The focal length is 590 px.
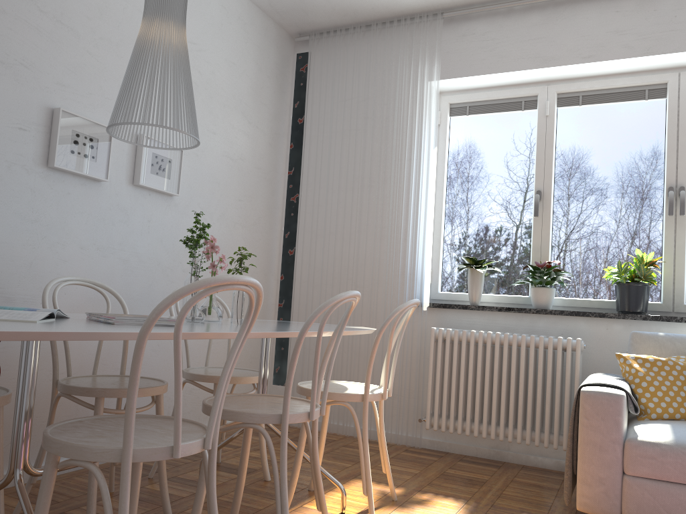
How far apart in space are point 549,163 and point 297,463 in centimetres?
256

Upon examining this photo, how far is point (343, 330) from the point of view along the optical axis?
2.11 metres

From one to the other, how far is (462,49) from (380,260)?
59.4 inches

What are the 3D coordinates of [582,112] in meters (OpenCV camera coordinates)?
(1.55, -1.01, 3.84)

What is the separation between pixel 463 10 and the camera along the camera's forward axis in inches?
154

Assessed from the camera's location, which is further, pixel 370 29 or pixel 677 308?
pixel 370 29

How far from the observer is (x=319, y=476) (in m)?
2.13

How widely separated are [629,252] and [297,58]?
9.05 ft

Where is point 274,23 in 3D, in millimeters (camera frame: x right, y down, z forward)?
(-499, -1771, 4315)

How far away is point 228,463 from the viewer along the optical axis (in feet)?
10.3

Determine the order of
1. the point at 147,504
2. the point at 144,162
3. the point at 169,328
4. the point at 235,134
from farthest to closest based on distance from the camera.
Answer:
the point at 235,134 → the point at 144,162 → the point at 147,504 → the point at 169,328

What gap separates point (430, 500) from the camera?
2.75 metres

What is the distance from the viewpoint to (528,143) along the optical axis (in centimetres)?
398

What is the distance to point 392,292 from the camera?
394cm

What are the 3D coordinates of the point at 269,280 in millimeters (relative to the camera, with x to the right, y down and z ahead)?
(-538, 98, 4357)

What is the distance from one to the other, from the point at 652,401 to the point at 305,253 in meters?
2.42

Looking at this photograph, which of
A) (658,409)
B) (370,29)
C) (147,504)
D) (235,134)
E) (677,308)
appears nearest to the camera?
(147,504)

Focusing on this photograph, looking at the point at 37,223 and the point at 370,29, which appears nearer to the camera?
the point at 37,223

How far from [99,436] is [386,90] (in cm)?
325

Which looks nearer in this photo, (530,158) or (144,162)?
(144,162)

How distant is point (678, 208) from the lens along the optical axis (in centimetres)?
352

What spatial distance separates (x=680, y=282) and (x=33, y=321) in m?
3.40

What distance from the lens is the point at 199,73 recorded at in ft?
11.8
